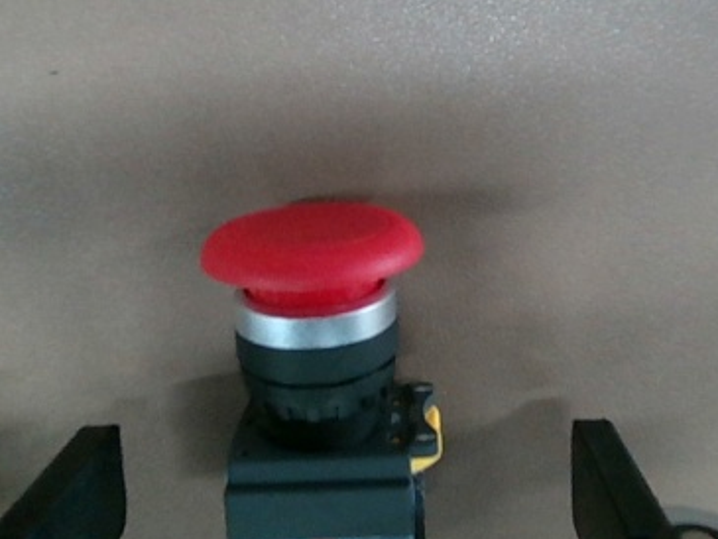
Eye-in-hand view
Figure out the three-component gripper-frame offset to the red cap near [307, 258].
Left by 0.5cm / up by 4.7cm / back by 3.1cm
